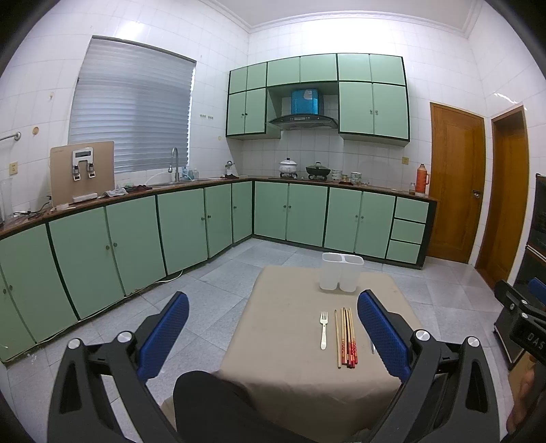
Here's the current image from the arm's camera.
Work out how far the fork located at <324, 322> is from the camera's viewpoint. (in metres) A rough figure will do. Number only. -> 0.6
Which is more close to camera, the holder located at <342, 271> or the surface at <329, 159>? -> holder located at <342, 271>
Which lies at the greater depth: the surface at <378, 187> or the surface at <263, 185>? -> surface at <263, 185>
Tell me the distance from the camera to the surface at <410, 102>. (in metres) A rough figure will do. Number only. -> 1.8
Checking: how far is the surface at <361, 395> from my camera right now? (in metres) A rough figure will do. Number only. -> 0.3
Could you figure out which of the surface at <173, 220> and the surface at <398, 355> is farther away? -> surface at <173, 220>
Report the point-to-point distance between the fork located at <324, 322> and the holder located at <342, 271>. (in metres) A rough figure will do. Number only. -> 0.2
